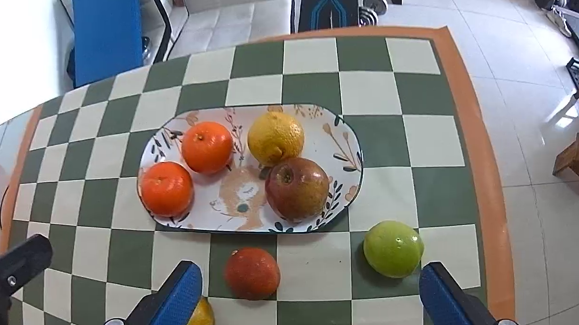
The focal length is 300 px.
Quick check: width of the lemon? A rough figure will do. ~59 millimetres
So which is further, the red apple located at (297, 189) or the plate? the plate
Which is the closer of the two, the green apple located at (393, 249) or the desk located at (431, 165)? the green apple
